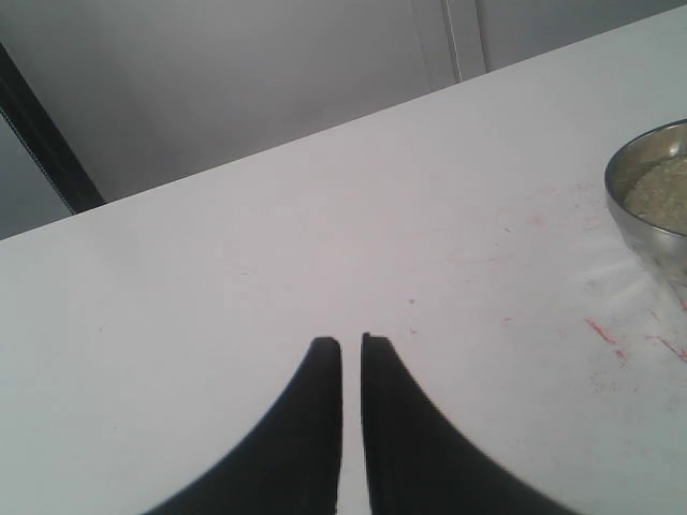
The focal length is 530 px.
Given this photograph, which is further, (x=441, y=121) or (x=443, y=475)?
(x=441, y=121)

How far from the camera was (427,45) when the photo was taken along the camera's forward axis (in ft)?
2.884

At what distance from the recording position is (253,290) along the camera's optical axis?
1.600 ft

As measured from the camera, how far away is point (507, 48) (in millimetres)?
907

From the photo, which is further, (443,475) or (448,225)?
(448,225)

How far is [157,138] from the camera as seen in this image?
3.072ft

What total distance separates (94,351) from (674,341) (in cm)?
46.6

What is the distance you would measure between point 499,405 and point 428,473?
30.9 centimetres

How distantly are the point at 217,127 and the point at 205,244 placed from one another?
0.427 m

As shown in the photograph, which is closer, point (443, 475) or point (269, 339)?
point (443, 475)

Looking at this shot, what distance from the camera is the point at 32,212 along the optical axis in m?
0.954

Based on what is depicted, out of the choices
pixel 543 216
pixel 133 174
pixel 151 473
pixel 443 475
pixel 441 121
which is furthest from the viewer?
pixel 133 174

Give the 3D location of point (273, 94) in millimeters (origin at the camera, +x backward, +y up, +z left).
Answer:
(-906, 238, 117)

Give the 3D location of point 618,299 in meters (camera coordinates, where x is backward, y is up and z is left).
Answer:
(-0.378, -0.047, -0.197)

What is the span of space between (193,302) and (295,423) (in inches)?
17.44

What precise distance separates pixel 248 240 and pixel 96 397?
0.649 ft

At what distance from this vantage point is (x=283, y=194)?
1.963 ft

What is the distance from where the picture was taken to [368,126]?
66.4 cm

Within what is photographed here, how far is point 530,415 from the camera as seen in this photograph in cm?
33.8

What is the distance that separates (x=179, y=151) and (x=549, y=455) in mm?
814

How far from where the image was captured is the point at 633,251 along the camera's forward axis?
373 mm

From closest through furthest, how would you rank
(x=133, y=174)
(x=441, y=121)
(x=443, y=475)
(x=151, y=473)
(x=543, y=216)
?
(x=443, y=475) < (x=151, y=473) < (x=543, y=216) < (x=441, y=121) < (x=133, y=174)

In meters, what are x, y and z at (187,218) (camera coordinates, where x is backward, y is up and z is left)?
(-0.615, 0.018, 0.179)
